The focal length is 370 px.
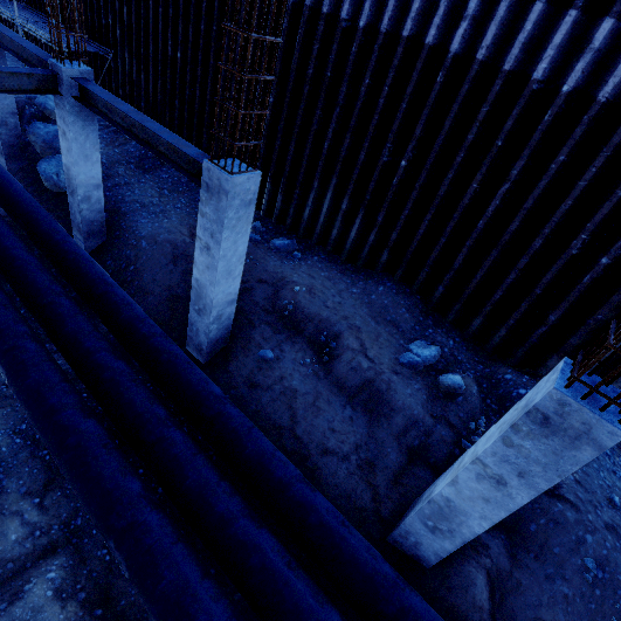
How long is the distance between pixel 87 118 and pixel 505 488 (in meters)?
9.81

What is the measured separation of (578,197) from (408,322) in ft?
12.1

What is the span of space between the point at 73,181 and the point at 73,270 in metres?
2.84

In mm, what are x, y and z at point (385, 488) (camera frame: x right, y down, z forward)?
(1202, 2915, 6274)

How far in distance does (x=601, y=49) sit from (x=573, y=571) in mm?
7518

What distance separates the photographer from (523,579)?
218 inches

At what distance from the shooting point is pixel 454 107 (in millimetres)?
7104

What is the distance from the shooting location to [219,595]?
13.0ft

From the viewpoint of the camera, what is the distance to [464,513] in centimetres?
465

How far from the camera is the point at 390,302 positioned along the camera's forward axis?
8669mm

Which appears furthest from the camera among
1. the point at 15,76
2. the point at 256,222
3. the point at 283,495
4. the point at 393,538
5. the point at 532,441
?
the point at 256,222

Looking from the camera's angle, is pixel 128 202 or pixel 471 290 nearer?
pixel 471 290

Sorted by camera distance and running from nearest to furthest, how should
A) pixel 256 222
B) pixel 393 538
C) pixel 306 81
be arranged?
1. pixel 393 538
2. pixel 306 81
3. pixel 256 222

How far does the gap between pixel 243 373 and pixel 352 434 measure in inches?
92.7

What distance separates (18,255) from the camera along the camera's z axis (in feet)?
22.0

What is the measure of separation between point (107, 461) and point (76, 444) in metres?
0.46

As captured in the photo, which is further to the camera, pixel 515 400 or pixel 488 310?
pixel 488 310

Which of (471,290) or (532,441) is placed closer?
(532,441)

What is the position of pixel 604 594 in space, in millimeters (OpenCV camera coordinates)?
(4027, 3925, 5513)

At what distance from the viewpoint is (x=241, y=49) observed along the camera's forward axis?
431cm

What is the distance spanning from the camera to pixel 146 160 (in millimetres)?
12352

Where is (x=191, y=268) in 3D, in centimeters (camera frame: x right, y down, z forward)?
(-297, -104, 905)

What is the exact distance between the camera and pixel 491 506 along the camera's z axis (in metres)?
4.37
